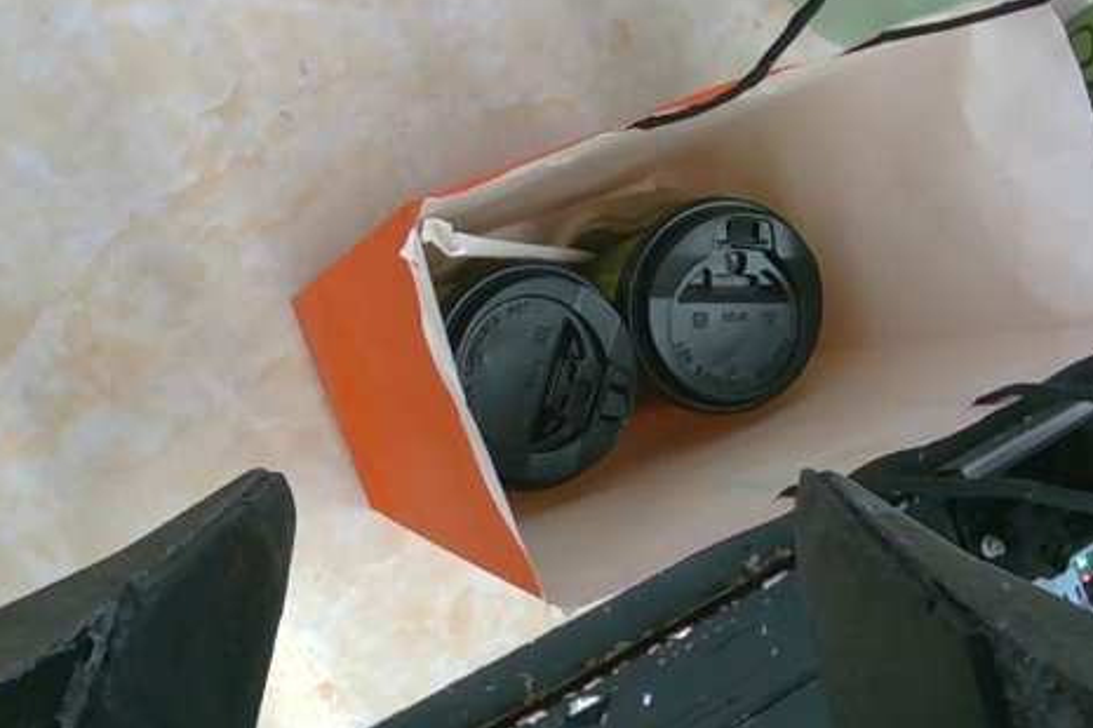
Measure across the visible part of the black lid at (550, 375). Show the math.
Real span ≈ 8.3 cm
Edges: (514, 265), (582, 470)
Span in pixels = √((582 − 514)² + (470 − 265)²) = 216 px
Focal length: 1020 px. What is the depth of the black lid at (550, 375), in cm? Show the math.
Distance from the camera = focal length × real span ÷ span in pixels = 1020 × 8.3 ÷ 216 = 39.2 cm
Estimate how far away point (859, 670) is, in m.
0.118
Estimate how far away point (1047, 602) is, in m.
0.093
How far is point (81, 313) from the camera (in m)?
0.463
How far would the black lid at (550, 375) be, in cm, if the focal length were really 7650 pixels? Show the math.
Distance from the camera = focal length × real span ÷ span in pixels = 7650 × 8.3 ÷ 216 = 294.0 cm
